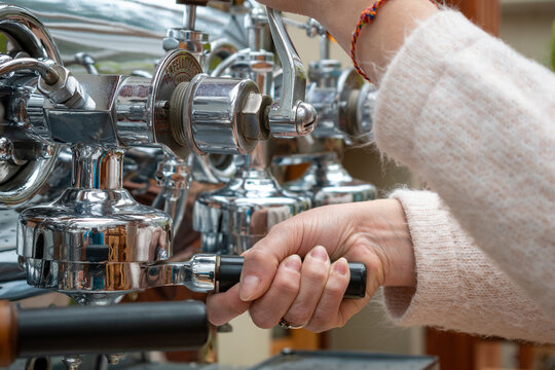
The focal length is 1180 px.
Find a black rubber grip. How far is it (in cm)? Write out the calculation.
Position in the image: (111, 329)
Opposite edges: (19, 333), (208, 325)
Span in the image = sqrt((208 - 19)^2 + (333 - 325)^2) = 189 px
Real span ≈ 9.7 cm
Depth = focal length * real span / span in the image = 1180 * 9.7 / 189 = 60.6 cm
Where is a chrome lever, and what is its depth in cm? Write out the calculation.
Position in the image: (293, 86)
Opposite edges: (278, 12), (296, 136)
Span in the image = sqrt((296 - 278)^2 + (136 - 12)^2) = 125 px
Real span ≈ 8.1 cm
Depth = focal length * real span / span in the image = 1180 * 8.1 / 125 = 76.5 cm
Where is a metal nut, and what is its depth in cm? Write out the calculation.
Position in the image: (66, 90)
Opposite edges: (40, 77), (94, 106)
Span in the image = sqrt((94 - 40)^2 + (106 - 77)^2) = 61 px
Real span ≈ 3.8 cm
Depth = focal length * real span / span in the image = 1180 * 3.8 / 61 = 73.5 cm
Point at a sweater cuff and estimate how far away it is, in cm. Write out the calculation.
Position in the image: (418, 74)
Opposite edges: (381, 150), (453, 12)
Span in the image = sqrt((453 - 381)^2 + (150 - 12)^2) = 156 px
Real span ≈ 9.9 cm
Depth = focal length * real span / span in the image = 1180 * 9.9 / 156 = 74.9 cm
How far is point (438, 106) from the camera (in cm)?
73.0
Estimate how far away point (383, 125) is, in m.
0.759
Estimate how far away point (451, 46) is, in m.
0.743
